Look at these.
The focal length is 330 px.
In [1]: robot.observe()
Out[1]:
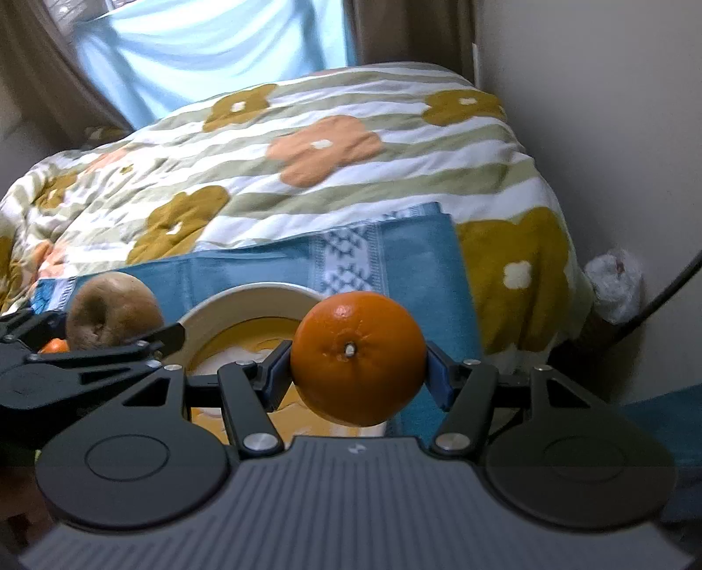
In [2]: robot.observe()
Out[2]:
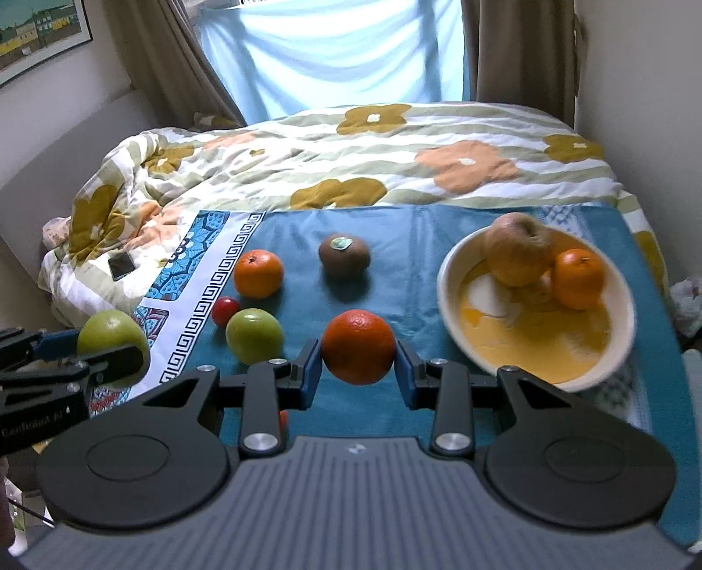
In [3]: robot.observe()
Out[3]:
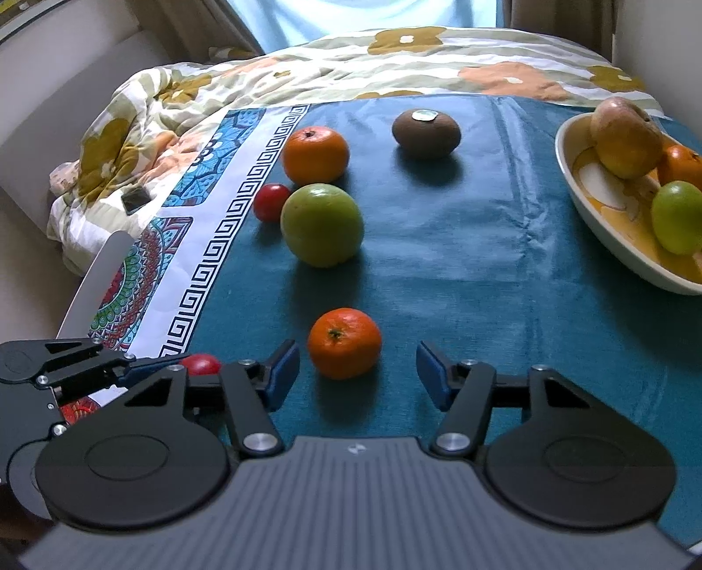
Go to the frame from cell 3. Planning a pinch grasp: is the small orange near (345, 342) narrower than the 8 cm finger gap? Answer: Yes.
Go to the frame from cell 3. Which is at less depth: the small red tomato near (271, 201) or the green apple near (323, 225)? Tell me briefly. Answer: The green apple, by the look of it.
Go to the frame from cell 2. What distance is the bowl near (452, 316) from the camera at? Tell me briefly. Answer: 27.2 cm or so.
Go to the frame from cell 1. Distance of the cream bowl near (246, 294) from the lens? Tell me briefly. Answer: Depth: 27.3 cm.
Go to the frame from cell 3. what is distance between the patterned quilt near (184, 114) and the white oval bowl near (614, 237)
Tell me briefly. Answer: Straight line: 116.2 cm.
